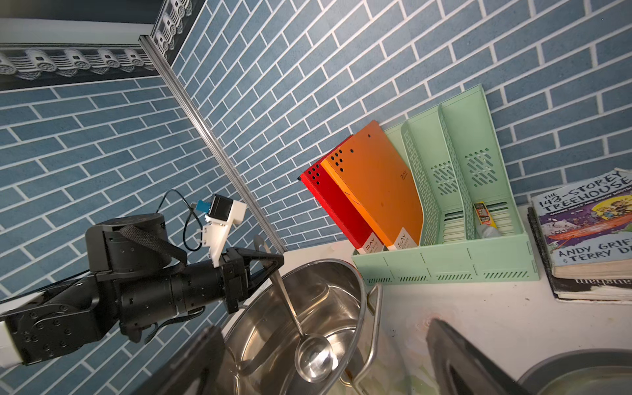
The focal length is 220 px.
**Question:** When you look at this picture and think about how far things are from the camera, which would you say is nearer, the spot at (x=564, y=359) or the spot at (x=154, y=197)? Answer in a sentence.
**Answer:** I'd say the spot at (x=564, y=359).

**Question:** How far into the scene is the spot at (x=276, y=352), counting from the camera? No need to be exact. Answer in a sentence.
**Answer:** Its depth is about 42 centimeters.

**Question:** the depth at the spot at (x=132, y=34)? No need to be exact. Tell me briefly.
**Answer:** Around 75 centimeters.

